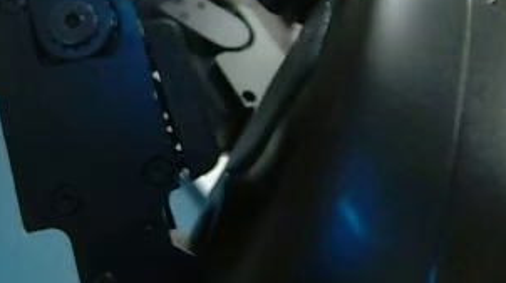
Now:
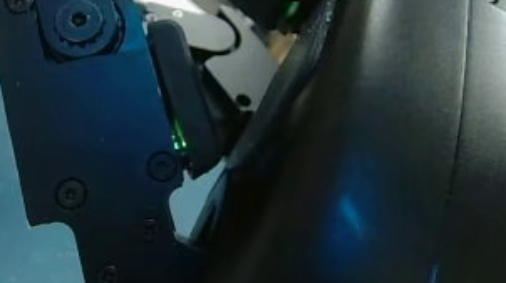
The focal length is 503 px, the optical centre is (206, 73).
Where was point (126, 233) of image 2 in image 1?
on the gripper
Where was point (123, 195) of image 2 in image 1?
on the gripper
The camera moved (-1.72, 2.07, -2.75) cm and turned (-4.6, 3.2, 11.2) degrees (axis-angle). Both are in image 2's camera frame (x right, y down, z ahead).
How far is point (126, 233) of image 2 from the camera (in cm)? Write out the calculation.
Same point in image 1: it moves with the camera, so can't triangulate
Depth by eye ≈ 7.4 cm
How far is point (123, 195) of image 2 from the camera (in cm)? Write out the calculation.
Same point in image 1: it moves with the camera, so can't triangulate
Depth by eye ≈ 7.4 cm
